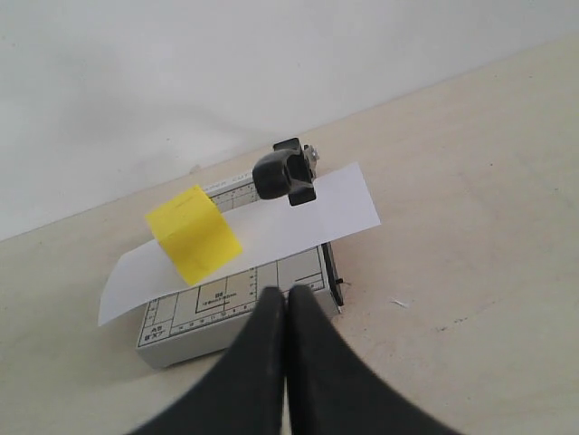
the paper at (187,226) breadth	6 cm.
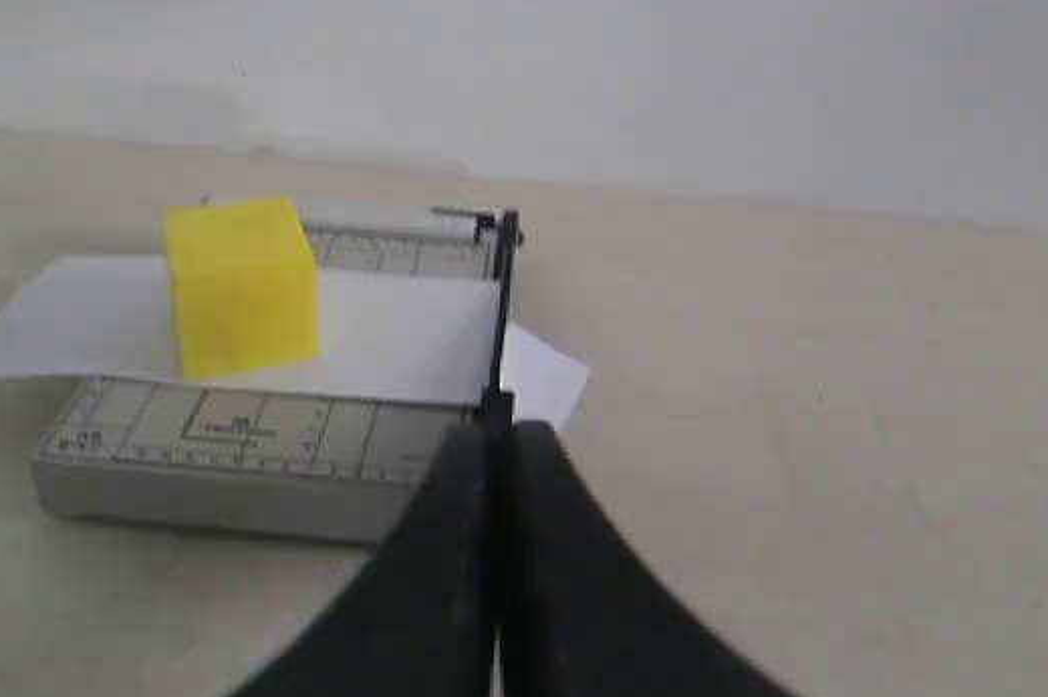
the yellow cube breadth	6 cm.
